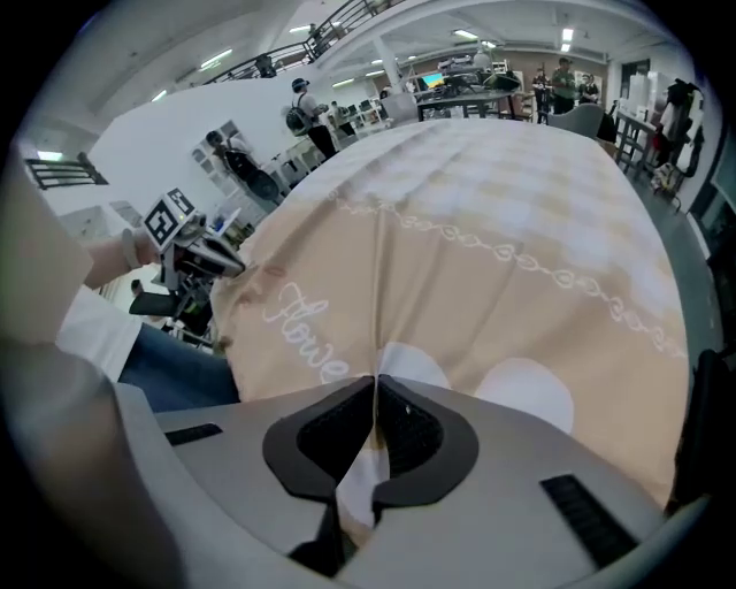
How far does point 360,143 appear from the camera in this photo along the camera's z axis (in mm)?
464

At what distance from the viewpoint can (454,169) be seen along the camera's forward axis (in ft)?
0.734

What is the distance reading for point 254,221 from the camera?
2801mm

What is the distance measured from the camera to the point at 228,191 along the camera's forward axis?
2.233 metres

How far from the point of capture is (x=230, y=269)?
0.241m

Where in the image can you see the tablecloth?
[493,219]

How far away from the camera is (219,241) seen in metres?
0.245

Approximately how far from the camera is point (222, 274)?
23.0 centimetres

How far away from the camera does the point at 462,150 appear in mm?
240
